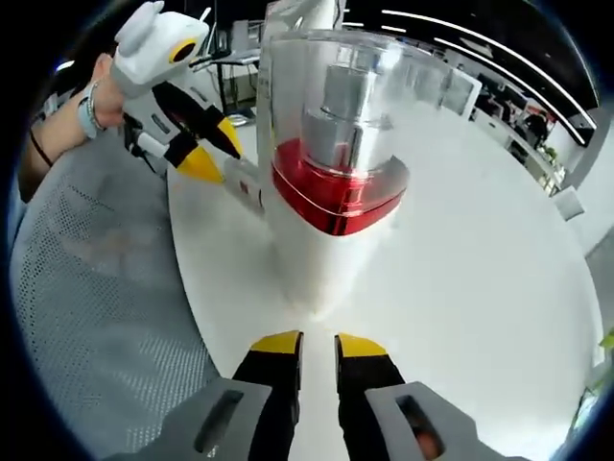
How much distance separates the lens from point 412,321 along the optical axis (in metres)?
0.156

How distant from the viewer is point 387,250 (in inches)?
7.73

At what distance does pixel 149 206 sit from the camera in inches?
7.97

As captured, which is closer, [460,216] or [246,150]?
[460,216]

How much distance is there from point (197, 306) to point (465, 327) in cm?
25.7

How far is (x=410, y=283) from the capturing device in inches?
6.98

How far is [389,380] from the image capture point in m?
0.061

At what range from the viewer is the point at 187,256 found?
170mm

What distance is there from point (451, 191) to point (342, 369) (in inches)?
12.40

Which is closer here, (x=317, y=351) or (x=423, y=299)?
(x=317, y=351)

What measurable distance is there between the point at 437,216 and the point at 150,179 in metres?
0.431

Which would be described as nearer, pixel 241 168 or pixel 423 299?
pixel 423 299

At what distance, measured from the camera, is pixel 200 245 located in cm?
17.9

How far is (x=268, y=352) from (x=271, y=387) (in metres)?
0.024

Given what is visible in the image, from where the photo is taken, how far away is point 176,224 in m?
0.190

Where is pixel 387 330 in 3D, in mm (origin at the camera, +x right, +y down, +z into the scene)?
(56, 76, 151)

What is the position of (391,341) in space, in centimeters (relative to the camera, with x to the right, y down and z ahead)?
(6.0, 8.4, 14.6)

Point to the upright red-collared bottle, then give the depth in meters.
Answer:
[332,163], 0.047 meters
